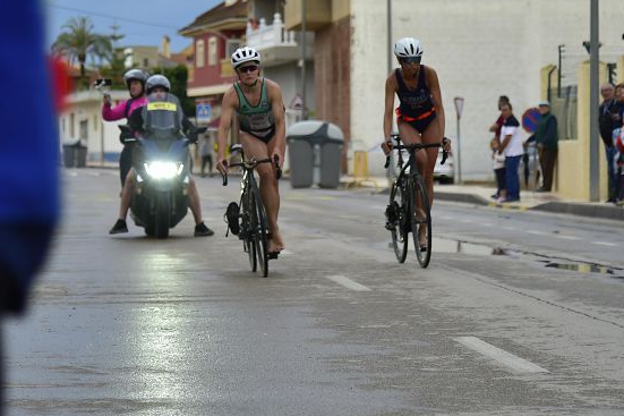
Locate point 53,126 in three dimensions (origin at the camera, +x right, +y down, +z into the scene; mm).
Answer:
(-330, -104, 2105)

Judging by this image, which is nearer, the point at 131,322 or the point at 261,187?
the point at 131,322

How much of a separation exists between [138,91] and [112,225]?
4202 millimetres

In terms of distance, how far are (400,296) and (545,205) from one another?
59.8 feet

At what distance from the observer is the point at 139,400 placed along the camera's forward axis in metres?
7.43

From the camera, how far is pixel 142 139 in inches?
728

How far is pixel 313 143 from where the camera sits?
47.2 m

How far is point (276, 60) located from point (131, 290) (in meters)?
58.7

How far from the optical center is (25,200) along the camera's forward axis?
1965 millimetres

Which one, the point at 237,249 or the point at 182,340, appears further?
the point at 237,249

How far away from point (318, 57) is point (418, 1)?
34.6 feet

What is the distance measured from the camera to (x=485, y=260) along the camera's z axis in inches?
623

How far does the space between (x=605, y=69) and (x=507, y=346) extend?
2614 centimetres

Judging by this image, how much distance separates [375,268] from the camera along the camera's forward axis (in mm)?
14841

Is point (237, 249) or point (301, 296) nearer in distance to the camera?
point (301, 296)

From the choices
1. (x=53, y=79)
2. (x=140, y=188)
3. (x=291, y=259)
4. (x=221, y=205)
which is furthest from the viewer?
(x=221, y=205)

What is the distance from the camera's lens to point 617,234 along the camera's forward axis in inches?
839

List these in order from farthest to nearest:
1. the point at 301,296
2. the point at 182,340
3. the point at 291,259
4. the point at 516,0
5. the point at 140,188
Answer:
the point at 516,0 > the point at 140,188 > the point at 291,259 > the point at 301,296 > the point at 182,340

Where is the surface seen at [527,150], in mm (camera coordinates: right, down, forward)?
(4870, -1310, 37623)

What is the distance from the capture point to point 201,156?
70801 millimetres

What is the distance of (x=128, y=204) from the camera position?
19924mm

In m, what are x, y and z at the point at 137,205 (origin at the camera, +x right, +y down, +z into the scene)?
(-2.03, -0.03, 19.27)

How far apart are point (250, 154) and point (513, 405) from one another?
7.12 meters
